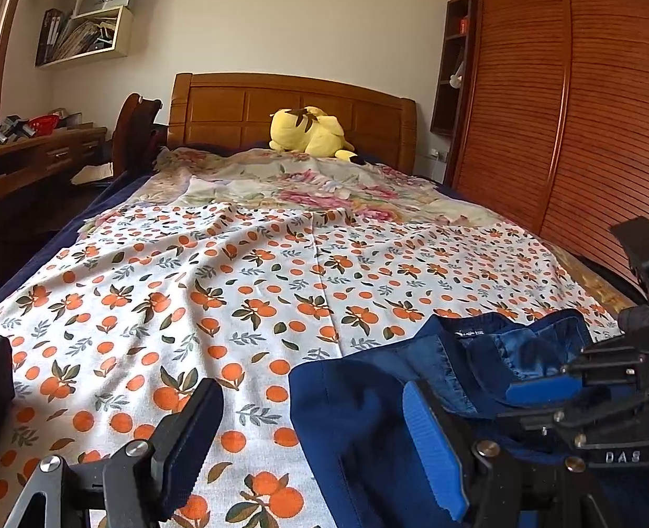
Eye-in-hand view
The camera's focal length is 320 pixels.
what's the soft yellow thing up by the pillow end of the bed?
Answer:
a plush toy
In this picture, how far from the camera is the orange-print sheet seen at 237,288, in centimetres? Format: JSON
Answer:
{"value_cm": 42.3}
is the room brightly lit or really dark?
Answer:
fairly bright
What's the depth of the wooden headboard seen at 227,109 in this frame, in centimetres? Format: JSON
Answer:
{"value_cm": 156.6}
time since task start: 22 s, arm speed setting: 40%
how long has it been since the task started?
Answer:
22 seconds
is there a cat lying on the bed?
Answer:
no, no cat
